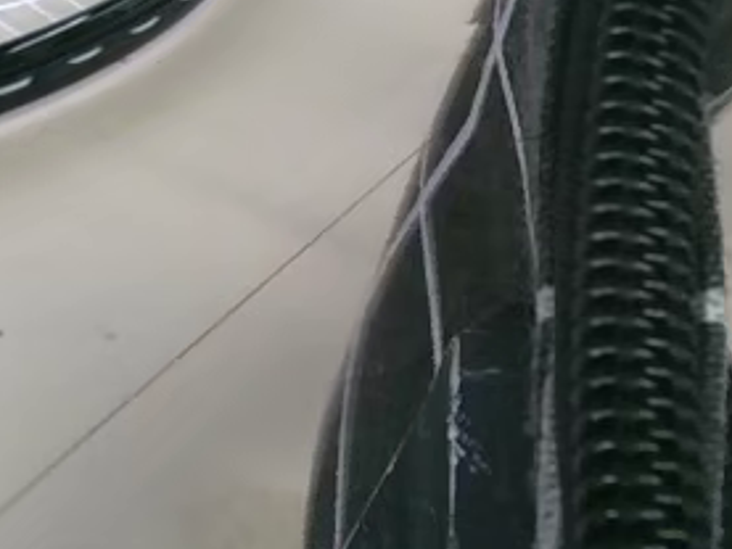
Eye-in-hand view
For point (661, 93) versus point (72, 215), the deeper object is point (72, 215).
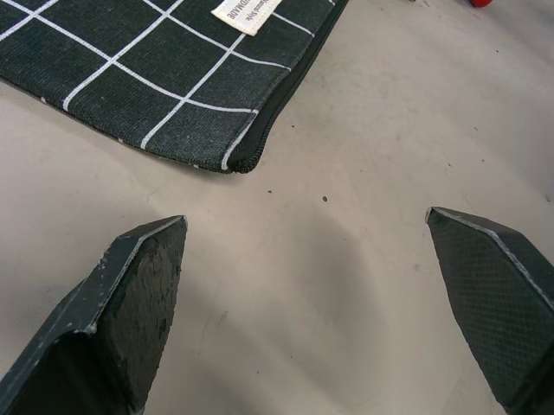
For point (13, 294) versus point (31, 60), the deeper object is point (31, 60).
